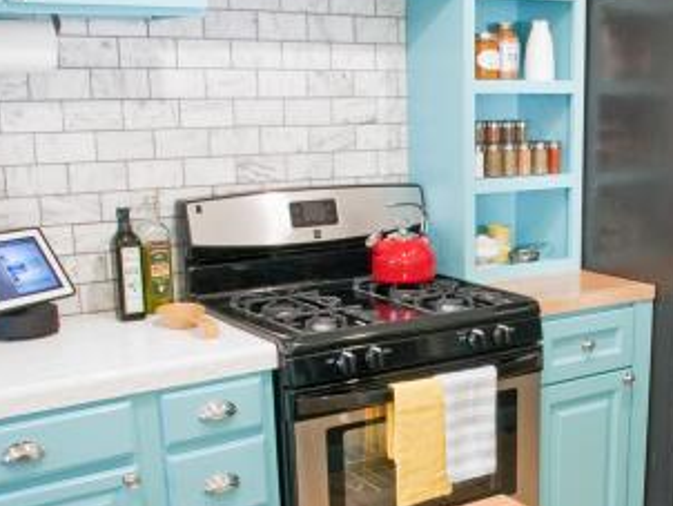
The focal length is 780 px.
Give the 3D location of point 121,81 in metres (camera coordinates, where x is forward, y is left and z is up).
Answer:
(2.16, 0.61, 0.49)

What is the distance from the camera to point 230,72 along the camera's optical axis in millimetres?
2319

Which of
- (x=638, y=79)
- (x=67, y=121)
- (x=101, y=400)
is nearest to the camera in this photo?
(x=101, y=400)

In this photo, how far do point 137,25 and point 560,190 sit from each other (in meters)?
1.52

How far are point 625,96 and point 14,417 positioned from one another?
2040 millimetres

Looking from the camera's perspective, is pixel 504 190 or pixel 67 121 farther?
pixel 504 190

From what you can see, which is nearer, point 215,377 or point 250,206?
point 215,377

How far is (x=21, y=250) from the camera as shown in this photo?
6.39 feet

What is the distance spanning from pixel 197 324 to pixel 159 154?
0.56 metres

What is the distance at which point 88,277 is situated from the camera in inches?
85.9

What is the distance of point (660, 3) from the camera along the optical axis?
7.79ft

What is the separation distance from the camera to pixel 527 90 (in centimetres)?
251

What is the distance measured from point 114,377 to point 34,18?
0.92 meters

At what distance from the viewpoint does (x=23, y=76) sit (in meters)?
2.02

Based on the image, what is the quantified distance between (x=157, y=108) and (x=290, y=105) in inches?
17.4

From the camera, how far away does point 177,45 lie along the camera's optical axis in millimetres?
2218

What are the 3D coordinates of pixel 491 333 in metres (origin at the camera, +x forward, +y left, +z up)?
(2.12, -0.41, -0.21)

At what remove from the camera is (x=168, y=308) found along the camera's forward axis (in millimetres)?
2015

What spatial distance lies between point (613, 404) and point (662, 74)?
3.41ft

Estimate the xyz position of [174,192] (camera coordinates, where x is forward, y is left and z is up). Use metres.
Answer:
(2.29, 0.48, 0.18)

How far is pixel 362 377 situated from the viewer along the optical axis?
75.3 inches

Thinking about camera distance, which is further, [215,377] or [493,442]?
[493,442]

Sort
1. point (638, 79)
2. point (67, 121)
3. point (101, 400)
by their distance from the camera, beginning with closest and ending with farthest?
point (101, 400) → point (67, 121) → point (638, 79)
